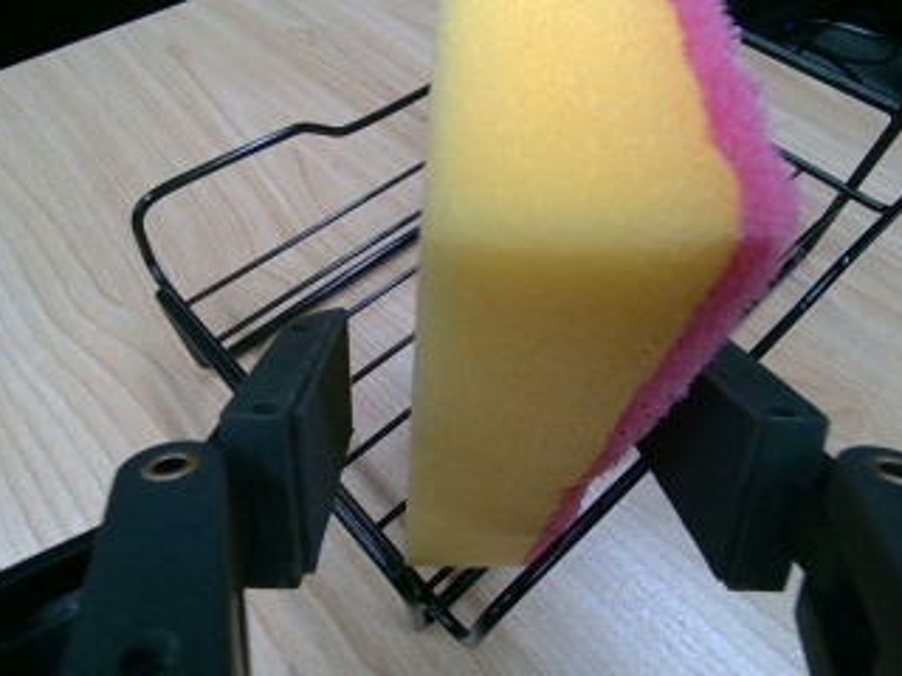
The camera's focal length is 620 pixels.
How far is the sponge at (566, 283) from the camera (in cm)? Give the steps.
True size ≈ 2.6 cm
Endpoints: (418, 276), (756, 293)
Size in pixels = √((756 - 418)² + (293 - 276)²) = 338 px
Distance from the camera = focal length · true size / size in pixels = 620 · 2.6 / 338 = 4.8 cm
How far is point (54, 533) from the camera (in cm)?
17.5
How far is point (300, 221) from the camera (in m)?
0.245
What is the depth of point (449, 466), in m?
0.081
